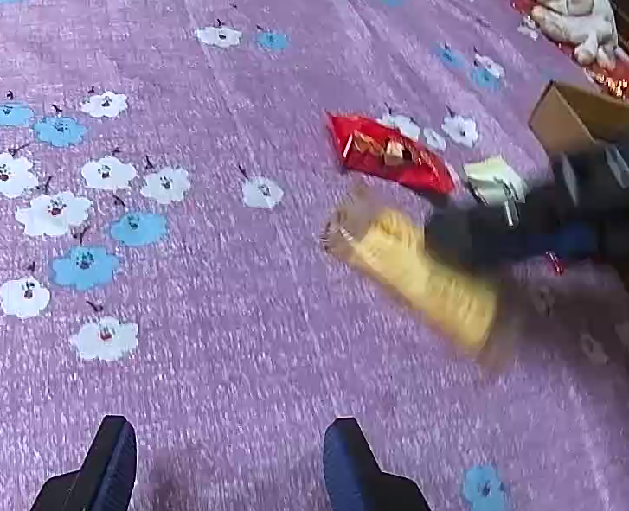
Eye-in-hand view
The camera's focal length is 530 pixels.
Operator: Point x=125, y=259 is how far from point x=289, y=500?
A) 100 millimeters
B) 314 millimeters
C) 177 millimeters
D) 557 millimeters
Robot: A
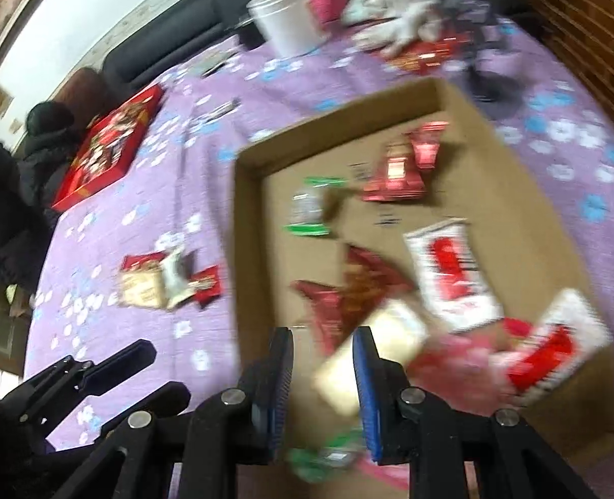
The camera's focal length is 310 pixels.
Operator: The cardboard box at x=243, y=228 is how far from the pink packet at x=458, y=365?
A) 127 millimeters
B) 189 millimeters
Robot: B
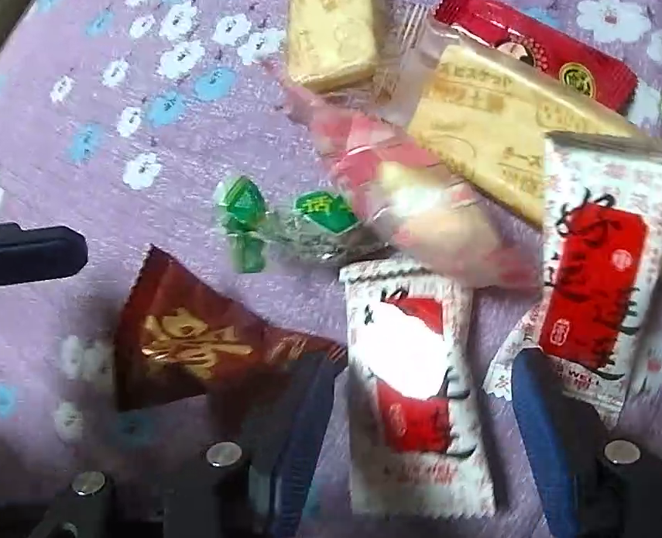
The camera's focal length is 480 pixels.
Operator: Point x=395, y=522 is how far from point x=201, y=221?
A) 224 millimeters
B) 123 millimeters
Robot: B
